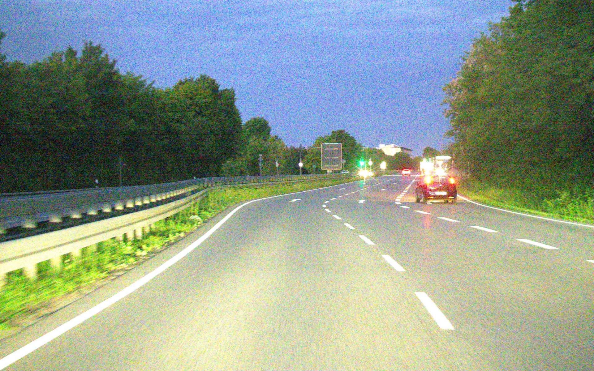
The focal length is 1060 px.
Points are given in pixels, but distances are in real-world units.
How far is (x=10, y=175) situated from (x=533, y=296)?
52.1 metres

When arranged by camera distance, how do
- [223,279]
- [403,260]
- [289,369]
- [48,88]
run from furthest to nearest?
[48,88], [403,260], [223,279], [289,369]

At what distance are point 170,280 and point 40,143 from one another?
53.3 m

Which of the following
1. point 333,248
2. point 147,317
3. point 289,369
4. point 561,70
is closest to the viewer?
point 289,369

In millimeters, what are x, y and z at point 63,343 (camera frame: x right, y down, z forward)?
(-2039, 1411, 9336)

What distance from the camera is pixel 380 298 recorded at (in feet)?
43.2

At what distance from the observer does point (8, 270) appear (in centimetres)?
1046

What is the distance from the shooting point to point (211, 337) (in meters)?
9.82

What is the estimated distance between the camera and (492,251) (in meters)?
21.8

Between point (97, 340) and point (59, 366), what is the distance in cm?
130

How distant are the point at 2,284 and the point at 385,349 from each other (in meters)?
4.62

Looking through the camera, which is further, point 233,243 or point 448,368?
point 233,243

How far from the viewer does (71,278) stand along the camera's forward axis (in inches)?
562

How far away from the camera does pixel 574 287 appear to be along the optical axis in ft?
49.4

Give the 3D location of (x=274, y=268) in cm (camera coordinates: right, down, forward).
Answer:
(-33, 137, 1685)

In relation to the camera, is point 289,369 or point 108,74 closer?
point 289,369

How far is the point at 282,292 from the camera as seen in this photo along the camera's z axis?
44.4ft

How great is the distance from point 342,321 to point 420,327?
84 cm

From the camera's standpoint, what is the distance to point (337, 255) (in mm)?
19803

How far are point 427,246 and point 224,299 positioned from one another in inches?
430

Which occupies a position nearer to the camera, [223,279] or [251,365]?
[251,365]

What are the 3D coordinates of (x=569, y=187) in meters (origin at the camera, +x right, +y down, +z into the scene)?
(14.55, 0.29, 56.28)

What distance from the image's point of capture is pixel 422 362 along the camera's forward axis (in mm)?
8683
